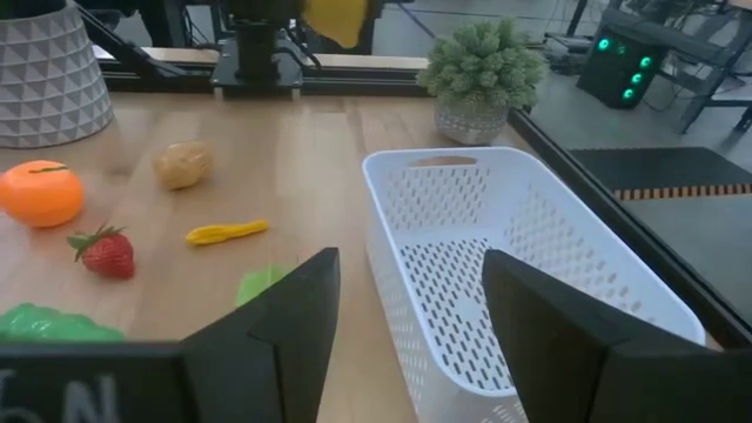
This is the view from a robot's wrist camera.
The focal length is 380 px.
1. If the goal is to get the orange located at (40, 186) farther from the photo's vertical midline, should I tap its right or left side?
right
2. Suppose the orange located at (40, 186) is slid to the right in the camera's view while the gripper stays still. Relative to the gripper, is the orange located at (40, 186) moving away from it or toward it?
toward it
